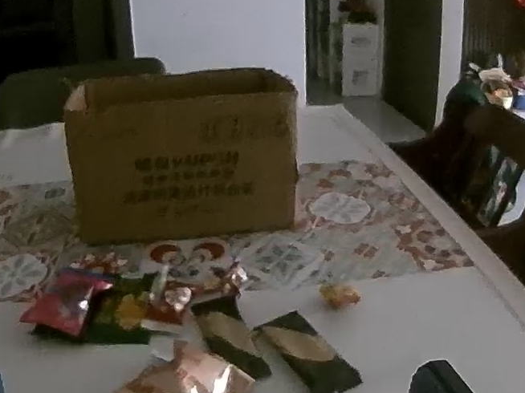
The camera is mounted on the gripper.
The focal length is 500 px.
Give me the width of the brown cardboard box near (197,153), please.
22.6 cm

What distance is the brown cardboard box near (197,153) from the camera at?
48.5 cm

